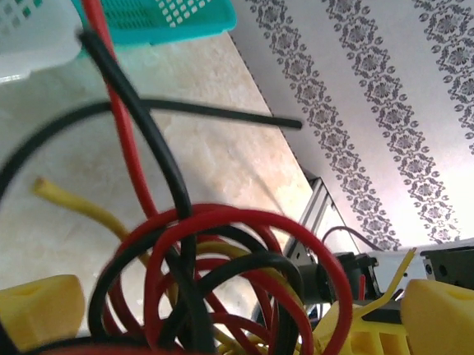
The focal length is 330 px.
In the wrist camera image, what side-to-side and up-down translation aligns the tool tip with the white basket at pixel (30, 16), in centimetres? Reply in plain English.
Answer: The move is 16.1 cm to the left and 7.4 cm up.
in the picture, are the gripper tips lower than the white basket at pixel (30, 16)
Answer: Yes.
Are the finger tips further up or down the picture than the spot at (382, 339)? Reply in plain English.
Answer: In the picture, the finger tips appear further up.
